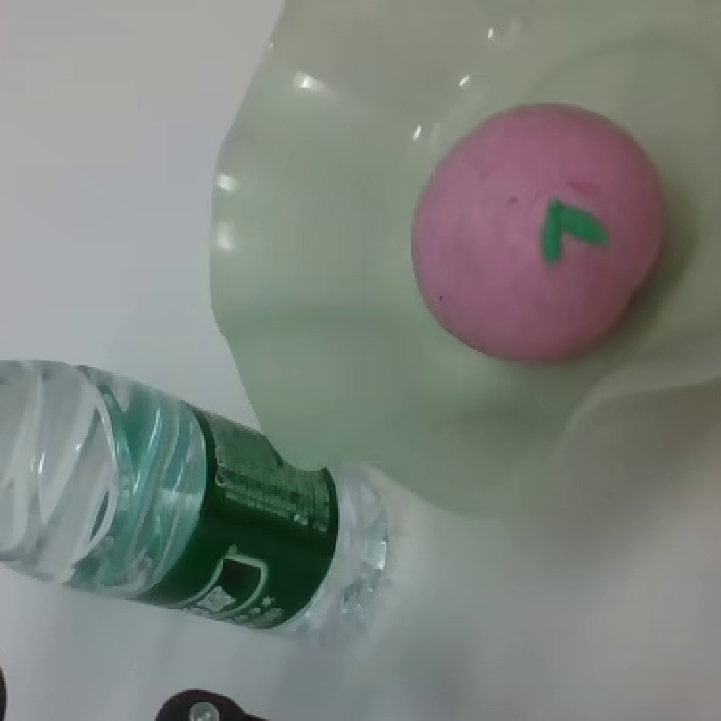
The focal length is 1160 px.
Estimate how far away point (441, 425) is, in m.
0.325
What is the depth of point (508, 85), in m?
0.377
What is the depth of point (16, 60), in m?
0.673
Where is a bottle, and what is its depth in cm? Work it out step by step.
Pixel: (75, 475)
Endpoints: (59, 581), (113, 375)
Span in pixels = √((113 − 59)² + (581 − 375)²) = 213 px
Real span ≈ 5.7 cm
Distance from the camera = focal length × real span / span in pixels = 1160 × 5.7 / 213 = 31.0 cm
